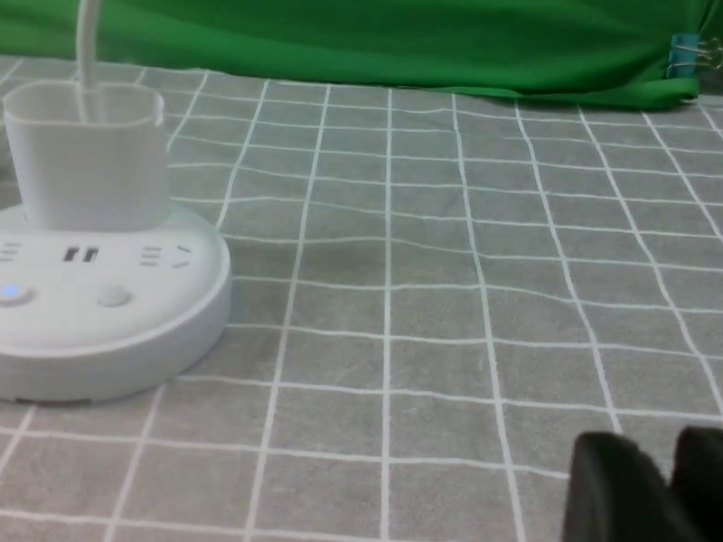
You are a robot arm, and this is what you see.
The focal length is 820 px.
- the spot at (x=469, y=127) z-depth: 0.602 m.
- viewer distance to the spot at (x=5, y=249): 0.372 m.
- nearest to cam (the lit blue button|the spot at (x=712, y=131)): The lit blue button.
